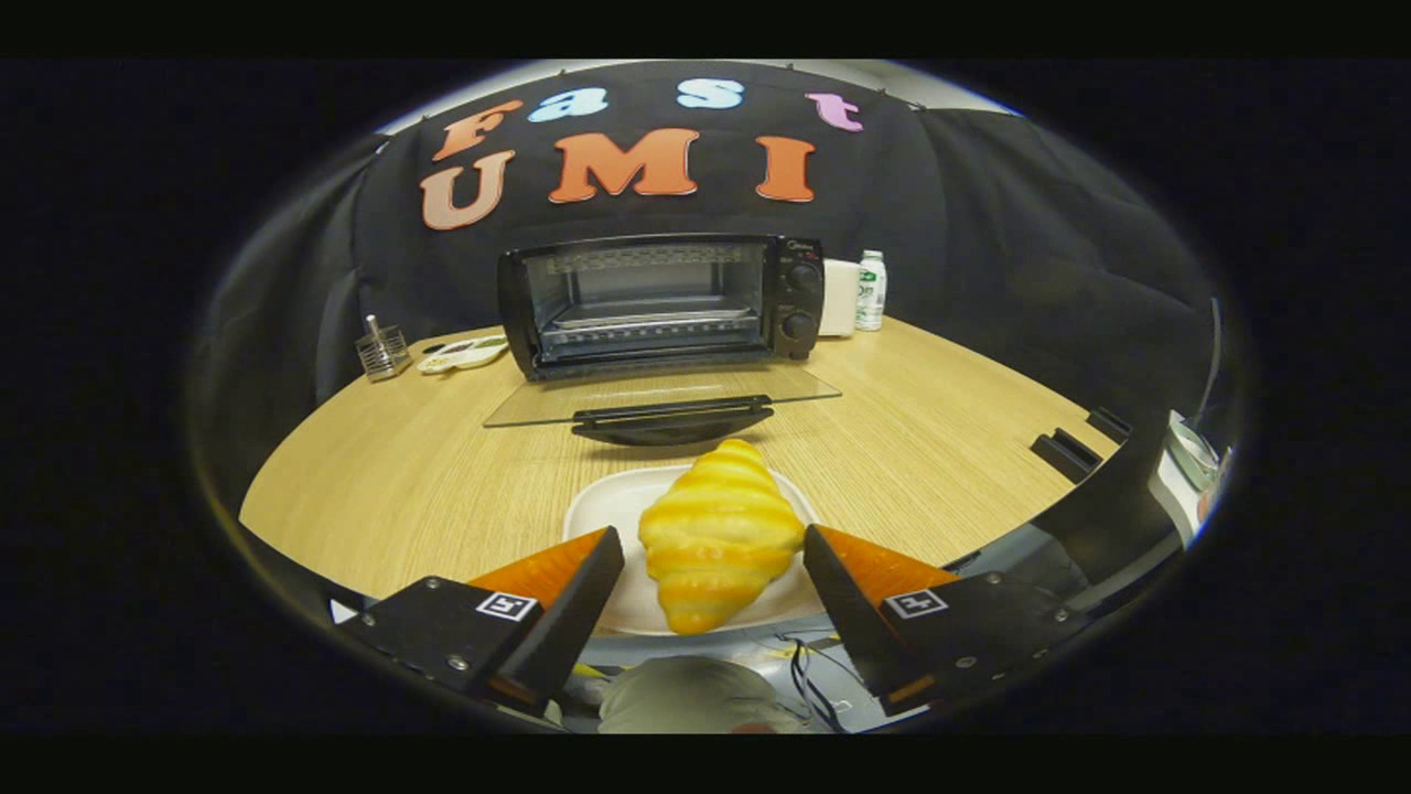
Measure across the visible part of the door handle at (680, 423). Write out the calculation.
Physical size ≈ 15.0 cm
Opposite edges: (574, 433), (771, 415)
Apparent size = sqrt((771 - 574)^2 + (433 - 415)^2) = 198 px
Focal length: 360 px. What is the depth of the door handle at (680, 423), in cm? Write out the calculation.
Distance = focal length * physical size / apparent size = 360 * 15.0 / 198 = 27.3 cm
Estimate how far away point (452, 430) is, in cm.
30.1
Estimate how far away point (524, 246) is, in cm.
74.0
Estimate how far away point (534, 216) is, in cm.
69.5
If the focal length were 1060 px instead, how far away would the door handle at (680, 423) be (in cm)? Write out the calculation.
Distance = focal length * physical size / apparent size = 1060 * 15.0 / 198 = 80.3 cm
